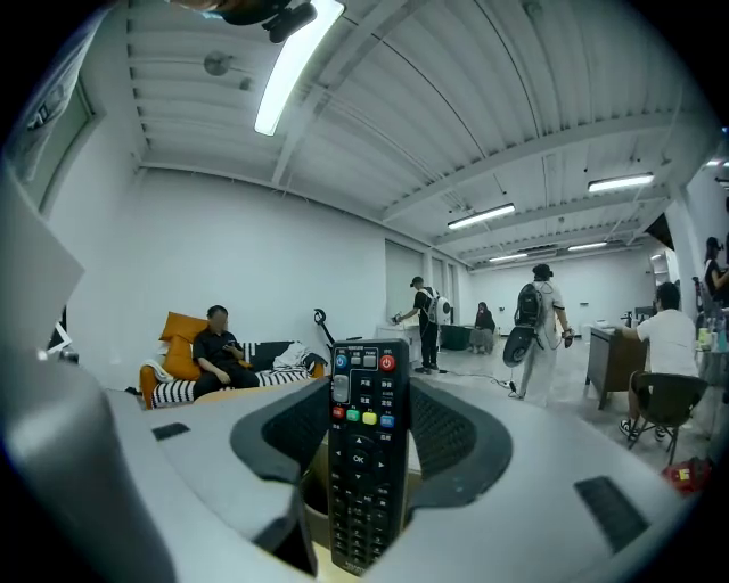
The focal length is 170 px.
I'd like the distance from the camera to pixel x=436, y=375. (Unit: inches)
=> about 99.6 inches
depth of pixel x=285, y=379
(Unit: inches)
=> about 58.2 inches
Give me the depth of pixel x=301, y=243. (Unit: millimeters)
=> about 2353 millimeters
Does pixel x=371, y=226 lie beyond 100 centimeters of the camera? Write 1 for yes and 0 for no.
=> 1
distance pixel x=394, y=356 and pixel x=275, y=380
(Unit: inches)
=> about 70.5 inches
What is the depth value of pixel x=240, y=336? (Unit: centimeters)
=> about 177.4 centimeters
